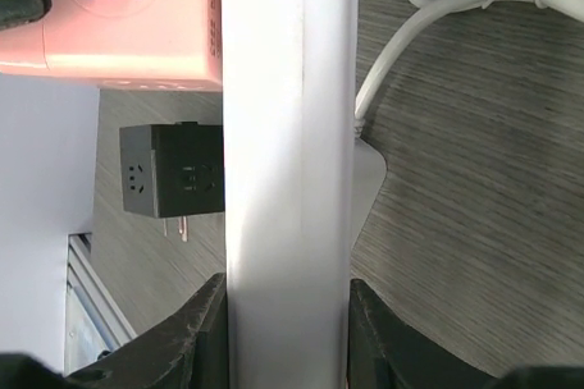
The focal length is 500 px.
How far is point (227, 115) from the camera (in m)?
0.111
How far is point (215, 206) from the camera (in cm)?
33.8
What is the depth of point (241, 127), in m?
0.111
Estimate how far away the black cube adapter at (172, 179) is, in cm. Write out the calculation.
Actual span ~ 5.8 cm
Edge pixels: (170, 125), (175, 217)
Span in pixels = sqrt((175 - 170)**2 + (217 - 125)**2) = 92 px
Depth = focal length * actual span / span in pixels = 500 * 5.8 / 92 = 31.5 cm
